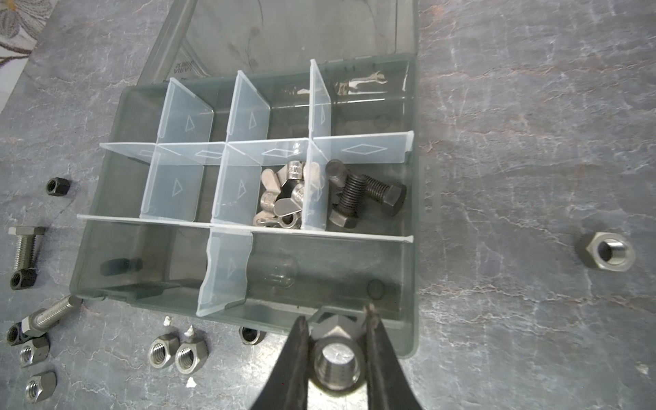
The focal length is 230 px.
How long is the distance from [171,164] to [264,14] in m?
0.20

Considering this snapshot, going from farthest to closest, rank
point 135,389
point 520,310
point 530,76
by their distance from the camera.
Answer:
1. point 135,389
2. point 530,76
3. point 520,310

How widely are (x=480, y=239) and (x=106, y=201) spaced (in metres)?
0.34

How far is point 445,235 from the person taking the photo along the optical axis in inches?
7.43

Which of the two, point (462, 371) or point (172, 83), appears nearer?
point (462, 371)

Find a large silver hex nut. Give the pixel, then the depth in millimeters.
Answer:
(337, 366), 84 millimeters

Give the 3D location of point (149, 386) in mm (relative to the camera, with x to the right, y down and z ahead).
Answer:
(-181, 171, 223)

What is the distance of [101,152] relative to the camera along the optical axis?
0.31 m

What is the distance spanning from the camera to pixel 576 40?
7.69 inches

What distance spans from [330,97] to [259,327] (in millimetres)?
193

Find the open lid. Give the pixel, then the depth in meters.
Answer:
(284,31), 0.269 meters

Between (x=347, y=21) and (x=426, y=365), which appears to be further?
(x=347, y=21)

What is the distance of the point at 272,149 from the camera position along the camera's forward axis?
19.2cm

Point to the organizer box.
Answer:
[410,301]

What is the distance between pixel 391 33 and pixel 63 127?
46.9cm

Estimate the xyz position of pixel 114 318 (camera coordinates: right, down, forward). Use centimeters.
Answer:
(-23.9, 12.2, 24.9)

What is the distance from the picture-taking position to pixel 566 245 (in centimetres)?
16.9

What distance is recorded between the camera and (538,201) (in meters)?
0.18

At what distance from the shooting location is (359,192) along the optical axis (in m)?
0.18

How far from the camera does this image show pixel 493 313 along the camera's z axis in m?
0.17
